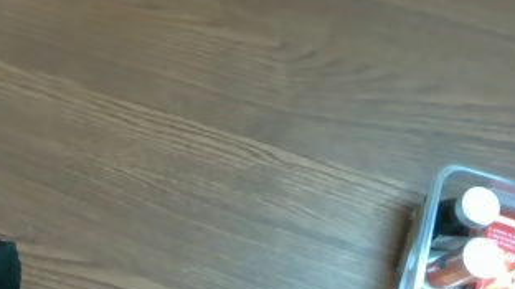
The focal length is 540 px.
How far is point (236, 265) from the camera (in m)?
0.508
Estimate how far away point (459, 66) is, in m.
0.604
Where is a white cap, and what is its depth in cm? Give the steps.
Position in the image: (479, 203)
Opposite edges: (463, 222), (492, 192)
Size in pixels = sqrt((492 - 463)**2 + (222 - 192)**2) = 42 px
Real size ~ 3.3 cm
Distance = focal length * real size / size in pixels = 540 * 3.3 / 42 = 42.4 cm
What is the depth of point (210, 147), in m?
0.556
